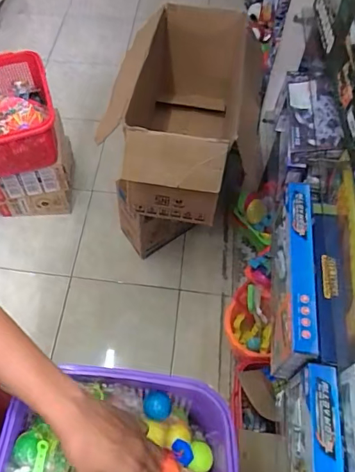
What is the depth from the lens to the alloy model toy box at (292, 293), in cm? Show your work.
Opposite edges: (295, 183), (295, 373)
Actual span across the view ≈ 37.6 cm
Span in pixels = 373 - 183 = 190 px
Focal length ≈ 440 px
Distance from the camera = focal length * actual span / span in pixels = 440 * 37.6 / 190 = 87.1 cm
